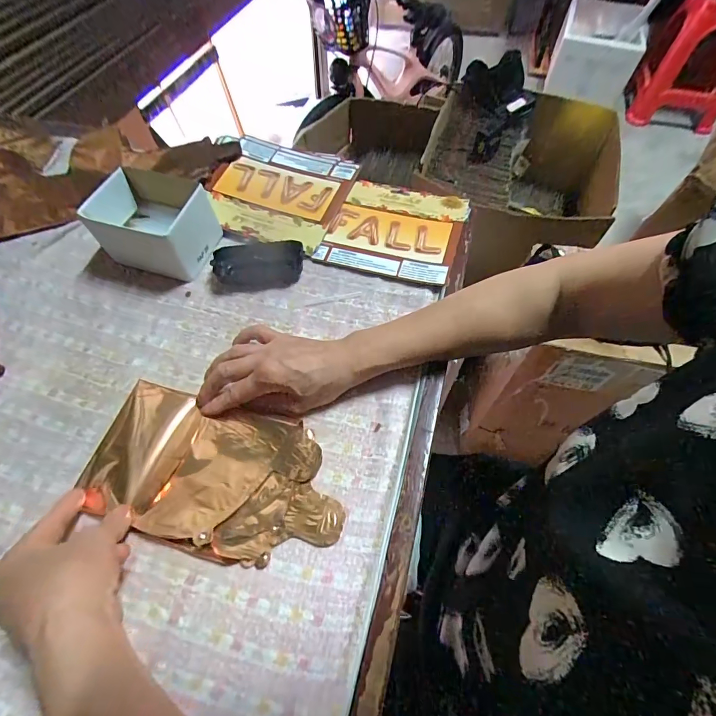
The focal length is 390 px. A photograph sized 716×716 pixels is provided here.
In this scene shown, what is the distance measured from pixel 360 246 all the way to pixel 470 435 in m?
0.642

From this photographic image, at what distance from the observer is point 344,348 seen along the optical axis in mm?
385

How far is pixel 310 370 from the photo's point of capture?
366 millimetres

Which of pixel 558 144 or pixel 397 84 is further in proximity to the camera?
pixel 397 84

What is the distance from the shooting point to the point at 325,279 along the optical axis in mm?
484

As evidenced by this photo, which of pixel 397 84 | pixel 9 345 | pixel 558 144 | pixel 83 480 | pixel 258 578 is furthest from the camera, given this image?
pixel 397 84

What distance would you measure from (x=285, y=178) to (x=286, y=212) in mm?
59

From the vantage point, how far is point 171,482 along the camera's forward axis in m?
0.362

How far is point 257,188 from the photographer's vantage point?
1.760ft

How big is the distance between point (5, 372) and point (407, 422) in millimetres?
440

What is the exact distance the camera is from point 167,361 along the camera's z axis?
17.03 inches

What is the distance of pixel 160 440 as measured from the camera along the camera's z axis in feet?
1.263

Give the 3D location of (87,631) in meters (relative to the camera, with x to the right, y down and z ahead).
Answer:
(-0.155, 0.157, 0.222)

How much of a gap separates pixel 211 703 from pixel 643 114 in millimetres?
2887

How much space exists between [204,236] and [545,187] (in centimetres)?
110.2

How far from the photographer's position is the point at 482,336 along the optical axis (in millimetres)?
376

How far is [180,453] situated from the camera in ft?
1.239

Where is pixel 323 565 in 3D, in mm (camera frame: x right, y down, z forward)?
(-30, 176, 329)

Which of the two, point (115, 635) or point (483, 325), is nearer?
point (115, 635)

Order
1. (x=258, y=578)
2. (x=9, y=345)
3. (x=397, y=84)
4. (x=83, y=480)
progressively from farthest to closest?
(x=397, y=84) > (x=9, y=345) > (x=83, y=480) > (x=258, y=578)

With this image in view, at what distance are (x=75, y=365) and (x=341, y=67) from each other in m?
1.233

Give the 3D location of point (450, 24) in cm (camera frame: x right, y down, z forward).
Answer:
(44.7, -161.5, 187.4)

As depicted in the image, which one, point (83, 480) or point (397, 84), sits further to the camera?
point (397, 84)
